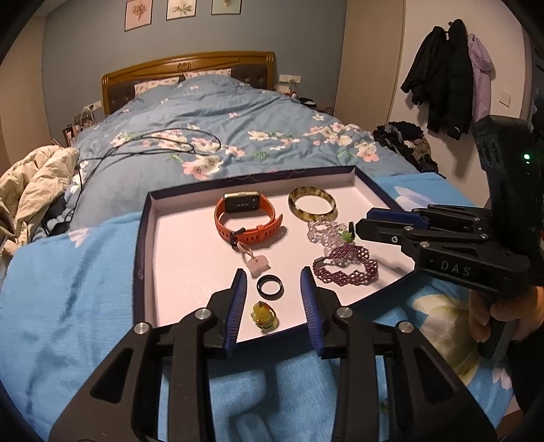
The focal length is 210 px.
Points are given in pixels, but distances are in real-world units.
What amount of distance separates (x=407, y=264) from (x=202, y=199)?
258mm

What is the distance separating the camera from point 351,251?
202 millimetres

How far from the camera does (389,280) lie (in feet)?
0.614

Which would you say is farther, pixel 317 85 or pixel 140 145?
pixel 317 85

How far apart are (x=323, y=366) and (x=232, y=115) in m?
1.098

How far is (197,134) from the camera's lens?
716 mm

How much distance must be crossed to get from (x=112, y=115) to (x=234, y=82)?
109.4cm

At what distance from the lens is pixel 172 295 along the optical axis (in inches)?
6.34

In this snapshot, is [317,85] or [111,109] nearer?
[111,109]

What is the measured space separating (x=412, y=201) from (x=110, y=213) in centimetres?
56.1

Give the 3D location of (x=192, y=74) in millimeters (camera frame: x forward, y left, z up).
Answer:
(1500, 755, 1363)

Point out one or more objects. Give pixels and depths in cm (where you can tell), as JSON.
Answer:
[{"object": "tray", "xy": [146, 238], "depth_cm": 18.7}, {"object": "black ring", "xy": [269, 287]}, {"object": "amber pendant", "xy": [264, 316], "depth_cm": 14.7}]

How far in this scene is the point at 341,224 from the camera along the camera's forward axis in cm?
22.2

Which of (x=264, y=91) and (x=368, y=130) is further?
(x=368, y=130)

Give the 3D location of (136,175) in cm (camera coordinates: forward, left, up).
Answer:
(38.6, 30.5, 10.0)

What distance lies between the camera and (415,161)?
1.220m

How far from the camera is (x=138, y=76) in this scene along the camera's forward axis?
1.341 meters

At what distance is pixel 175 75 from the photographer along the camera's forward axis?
1.474 m
